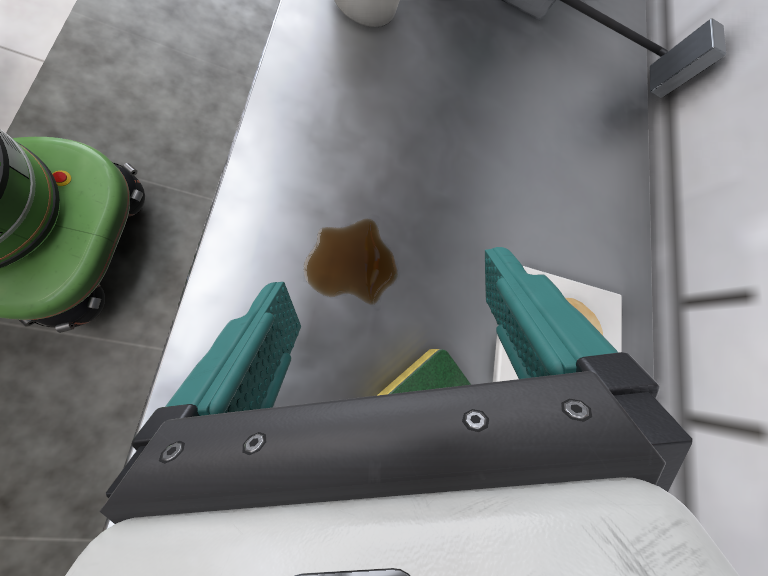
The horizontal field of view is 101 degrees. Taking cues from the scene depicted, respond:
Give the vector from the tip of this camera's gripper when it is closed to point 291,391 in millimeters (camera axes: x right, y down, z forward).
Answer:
(-96, 105, 168)

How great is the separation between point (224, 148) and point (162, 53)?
46.9 centimetres

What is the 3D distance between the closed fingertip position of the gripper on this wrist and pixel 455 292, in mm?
258

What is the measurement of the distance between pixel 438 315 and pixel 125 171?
1.234 meters

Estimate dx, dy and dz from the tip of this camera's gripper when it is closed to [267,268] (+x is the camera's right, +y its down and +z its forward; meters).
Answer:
(-0.126, -0.022, 0.182)

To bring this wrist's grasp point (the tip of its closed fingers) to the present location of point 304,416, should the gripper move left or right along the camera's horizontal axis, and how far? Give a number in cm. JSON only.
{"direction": "left", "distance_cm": 1.8}

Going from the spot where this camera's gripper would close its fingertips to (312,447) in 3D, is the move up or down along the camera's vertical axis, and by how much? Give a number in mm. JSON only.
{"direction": "down", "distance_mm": 29}

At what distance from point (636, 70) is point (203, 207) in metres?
1.361

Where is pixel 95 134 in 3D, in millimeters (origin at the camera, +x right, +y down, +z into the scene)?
(-1086, -578, 1177)

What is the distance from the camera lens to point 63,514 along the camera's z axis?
0.970m

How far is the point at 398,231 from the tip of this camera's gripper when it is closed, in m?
0.245

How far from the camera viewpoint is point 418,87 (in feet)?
1.427

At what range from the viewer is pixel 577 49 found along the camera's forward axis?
548mm

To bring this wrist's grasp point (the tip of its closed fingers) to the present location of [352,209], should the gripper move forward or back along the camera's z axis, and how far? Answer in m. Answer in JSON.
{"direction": "forward", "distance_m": 0.222}

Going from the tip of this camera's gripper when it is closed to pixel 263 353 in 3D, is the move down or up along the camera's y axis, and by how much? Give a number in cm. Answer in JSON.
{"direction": "down", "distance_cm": 2.4}

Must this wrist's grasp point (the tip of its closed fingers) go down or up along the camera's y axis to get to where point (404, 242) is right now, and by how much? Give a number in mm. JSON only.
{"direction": "up", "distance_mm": 58}

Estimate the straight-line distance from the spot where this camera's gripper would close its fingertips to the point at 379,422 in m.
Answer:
0.096

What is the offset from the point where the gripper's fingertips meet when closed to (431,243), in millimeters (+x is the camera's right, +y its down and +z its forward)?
(59, -58, 244)

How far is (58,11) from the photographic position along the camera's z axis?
1.215 metres

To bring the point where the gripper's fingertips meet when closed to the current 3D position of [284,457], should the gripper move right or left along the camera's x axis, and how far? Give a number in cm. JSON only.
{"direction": "left", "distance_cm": 2.0}
